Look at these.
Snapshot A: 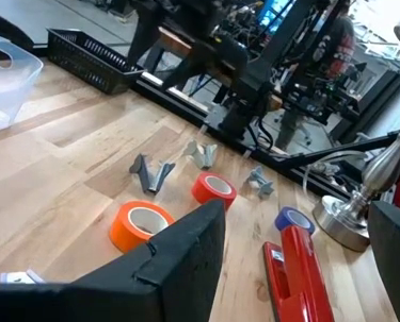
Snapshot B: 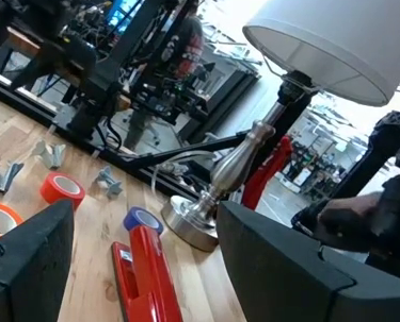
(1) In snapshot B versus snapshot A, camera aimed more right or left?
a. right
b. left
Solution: a
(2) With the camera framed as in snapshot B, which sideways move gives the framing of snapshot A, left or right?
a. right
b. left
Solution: b
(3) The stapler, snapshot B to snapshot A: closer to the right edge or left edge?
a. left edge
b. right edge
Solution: b
